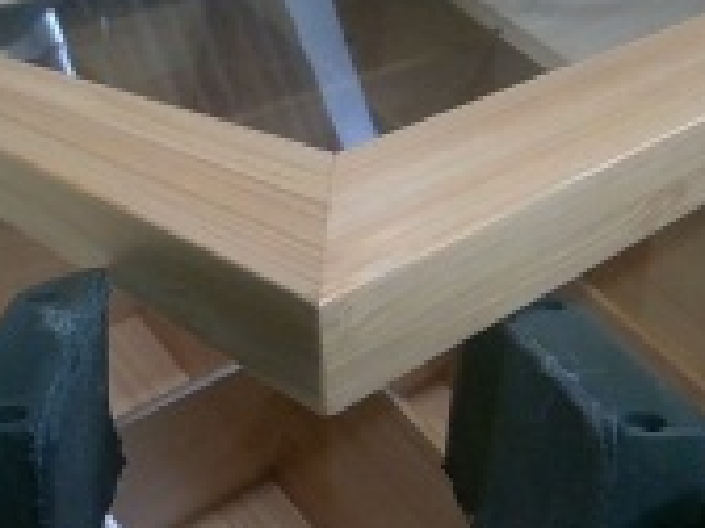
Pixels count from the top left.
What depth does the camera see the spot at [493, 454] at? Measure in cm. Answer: 9.4 centimeters, roughly.
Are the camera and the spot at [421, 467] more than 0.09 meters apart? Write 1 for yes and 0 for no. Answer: 1
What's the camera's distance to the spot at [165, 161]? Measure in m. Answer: Estimated at 0.117 meters.
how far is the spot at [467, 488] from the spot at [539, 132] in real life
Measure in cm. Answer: Just about 4.5 centimeters.
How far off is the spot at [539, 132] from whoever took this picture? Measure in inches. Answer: About 4.6 inches.
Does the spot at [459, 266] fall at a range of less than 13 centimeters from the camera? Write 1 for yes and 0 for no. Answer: 1
